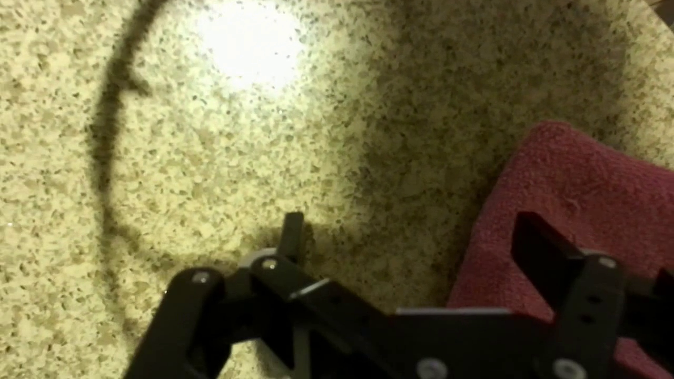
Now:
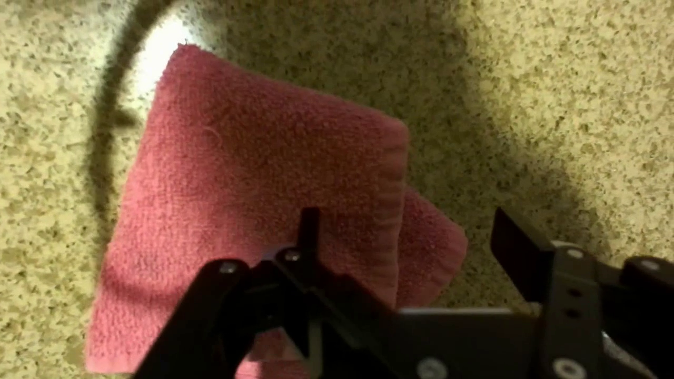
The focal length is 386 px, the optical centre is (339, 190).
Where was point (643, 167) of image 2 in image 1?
out of view
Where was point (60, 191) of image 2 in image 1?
[392, 238]
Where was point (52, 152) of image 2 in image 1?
[390, 202]
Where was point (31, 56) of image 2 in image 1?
[382, 114]
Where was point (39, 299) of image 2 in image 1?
hidden
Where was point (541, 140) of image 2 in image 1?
out of view
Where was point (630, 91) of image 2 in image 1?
out of view
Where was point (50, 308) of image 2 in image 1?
hidden
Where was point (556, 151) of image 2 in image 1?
out of view
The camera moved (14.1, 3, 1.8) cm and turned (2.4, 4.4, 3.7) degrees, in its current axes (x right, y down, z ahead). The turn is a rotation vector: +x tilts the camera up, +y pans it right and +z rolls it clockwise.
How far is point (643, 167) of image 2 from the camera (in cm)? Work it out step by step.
In image 1: out of view, so can't triangulate
Estimated depth: about 23.9 cm
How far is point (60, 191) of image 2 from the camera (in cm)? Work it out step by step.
In image 1: (392, 238)
Lens distortion: small
With the camera's turn undone = (392, 238) rotated by (-2.4, -4.4, -3.7) degrees = (366, 251)
Parallax in x = 366 - 60 = 306 px
Pixels from centre = 366 - 339 = 27 px
Depth = (focal length * move right - pixels from centre * move ahead) / parallax = (386 * 14.1 - 27 * 1.8) / 306 = (5442.6 - 48.6) / 306 = 5394 / 306 = 17.6 cm
